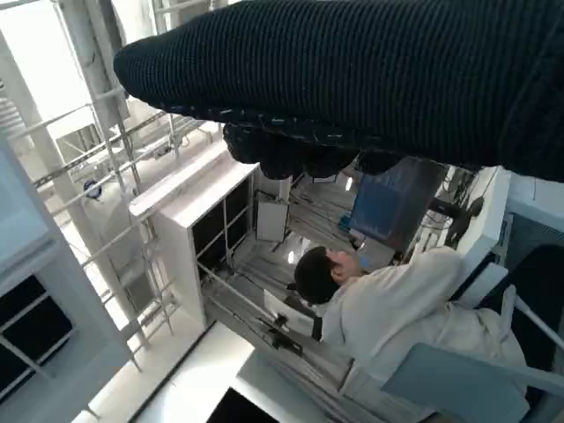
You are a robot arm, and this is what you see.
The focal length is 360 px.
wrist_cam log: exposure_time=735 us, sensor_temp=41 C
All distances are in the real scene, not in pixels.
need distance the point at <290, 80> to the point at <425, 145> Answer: 2.9 cm
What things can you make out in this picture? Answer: I can see a dark ribbed glove, a dark-haired person in pale clothing, a chair, a dark screen, white work surfaces and metal rails.
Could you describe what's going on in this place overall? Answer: This looks like a bright indoor workplace seen at a steep tilt, with pale furniture and rails around the space. Someone in light clothing is sitting at a workstation, and a dark covered hand fills the top of the view.
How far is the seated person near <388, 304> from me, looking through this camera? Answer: 101.1 cm
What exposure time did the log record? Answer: The log recorded an exposure time of 735 us.
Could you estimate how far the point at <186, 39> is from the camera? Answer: 7.9 cm
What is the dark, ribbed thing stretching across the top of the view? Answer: It looks like a dark knitted glove, with its fingertips hanging below.
